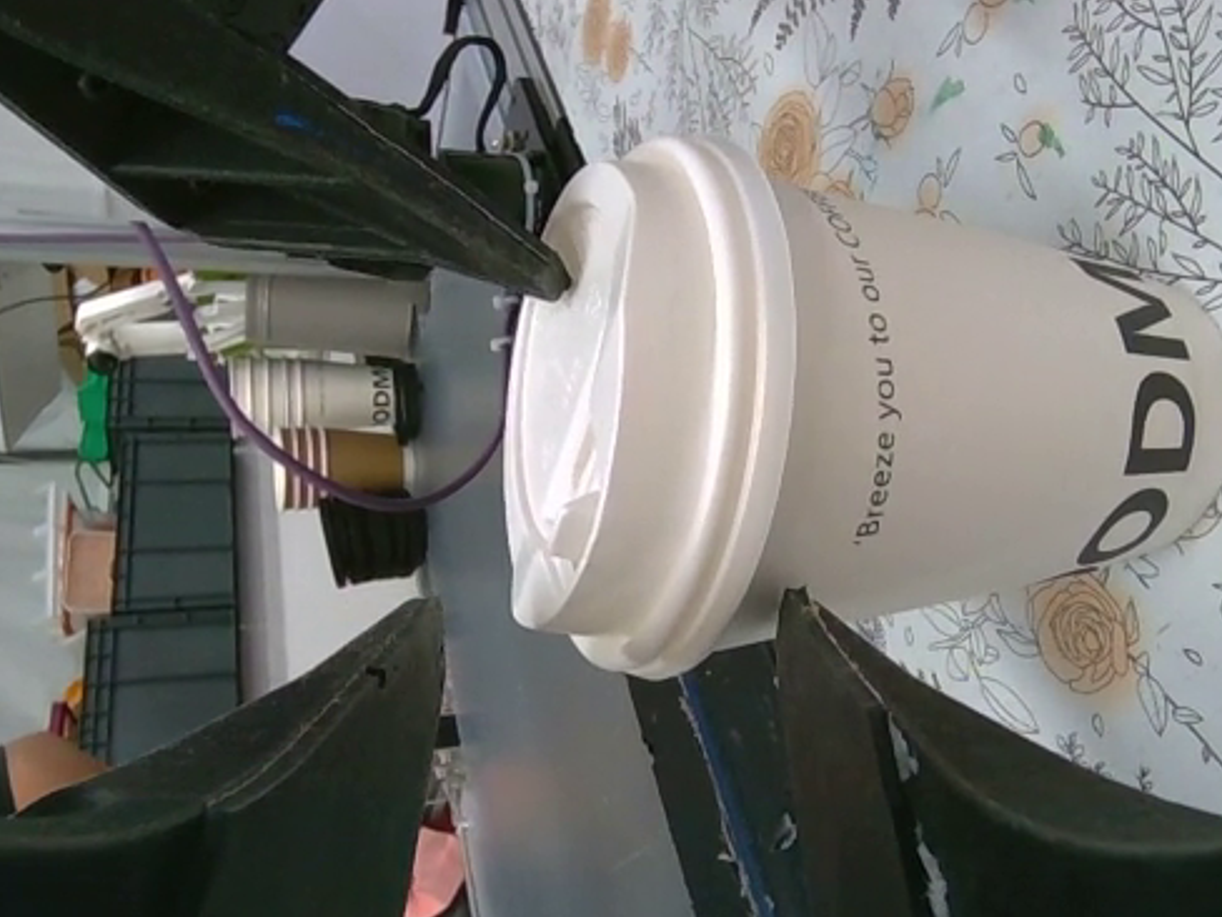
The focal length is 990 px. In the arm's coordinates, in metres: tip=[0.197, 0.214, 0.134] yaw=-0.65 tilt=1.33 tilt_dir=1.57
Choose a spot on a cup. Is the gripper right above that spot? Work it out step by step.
Cup: pixel (970, 444)
Spot straight below the gripper: (629, 617)
Error right in the image ≈ 0.017 m
Error up in the image ≈ 0.027 m
Image right, in the arm's axes = (cos(yaw), sin(yaw)) = (cos(-0.65), sin(-0.65)) = (0.796, -0.605)
Image up, in the arm's axes = (-sin(yaw), cos(yaw)) = (0.605, 0.796)
Move = error right · image right + error up · image up = 0.017 · (0.796, -0.605) + 0.027 · (0.605, 0.796) = (0.030, 0.011) m
New position = tip + move = (0.197, 0.214) + (0.030, 0.011) = (0.227, 0.225) m
Length of the move = √(0.030² + 0.011²) = 0.032 m
Lined up (within 0.02 m)? 0.032 ≥ 0.02, so no
